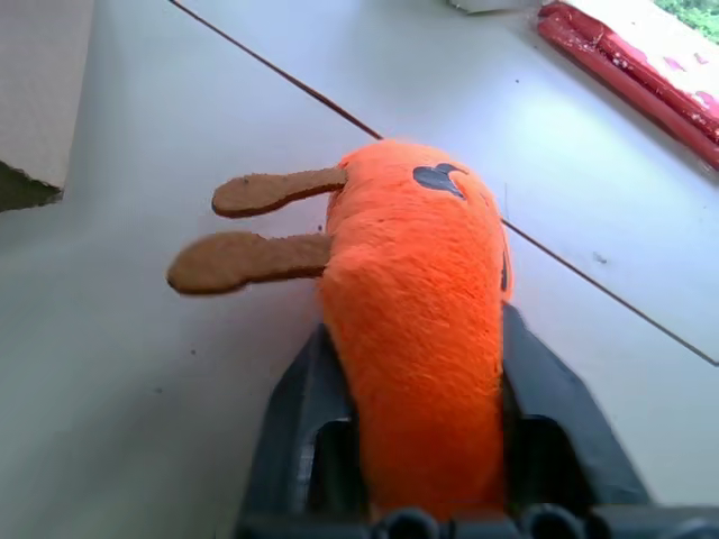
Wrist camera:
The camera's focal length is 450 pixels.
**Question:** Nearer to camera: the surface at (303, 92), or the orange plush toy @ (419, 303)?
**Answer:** orange plush toy @ (419, 303)

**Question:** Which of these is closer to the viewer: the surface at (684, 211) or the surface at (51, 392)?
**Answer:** surface at (51, 392)

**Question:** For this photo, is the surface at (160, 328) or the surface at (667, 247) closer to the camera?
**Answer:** surface at (160, 328)

